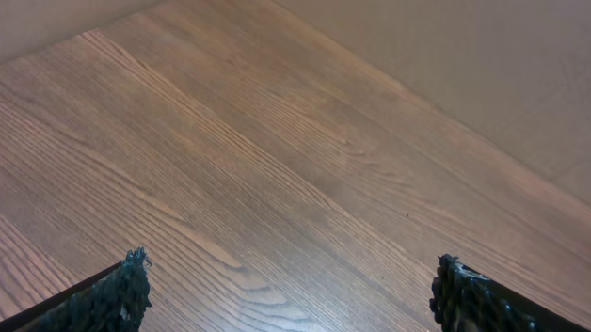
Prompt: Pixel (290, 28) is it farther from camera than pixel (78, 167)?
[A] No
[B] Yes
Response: [B] Yes

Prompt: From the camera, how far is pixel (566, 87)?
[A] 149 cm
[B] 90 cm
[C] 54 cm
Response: [C] 54 cm

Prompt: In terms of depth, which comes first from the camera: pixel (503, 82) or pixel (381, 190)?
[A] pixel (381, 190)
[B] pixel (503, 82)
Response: [A] pixel (381, 190)

